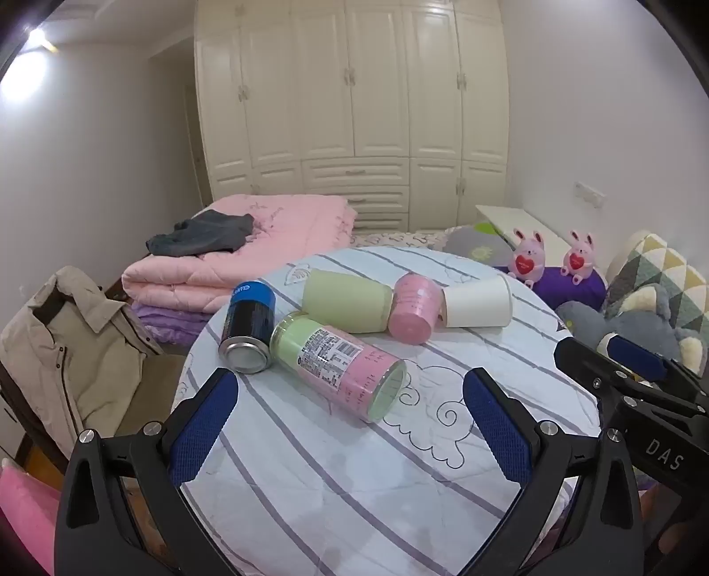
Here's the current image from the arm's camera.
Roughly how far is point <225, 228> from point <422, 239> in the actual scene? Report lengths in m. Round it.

About 1.12 m

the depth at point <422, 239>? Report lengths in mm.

About 1591 mm

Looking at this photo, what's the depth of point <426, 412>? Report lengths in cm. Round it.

About 25 cm

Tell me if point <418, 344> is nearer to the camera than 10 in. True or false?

False

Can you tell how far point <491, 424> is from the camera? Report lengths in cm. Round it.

About 8 cm

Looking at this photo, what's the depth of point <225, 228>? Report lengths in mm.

About 993 mm

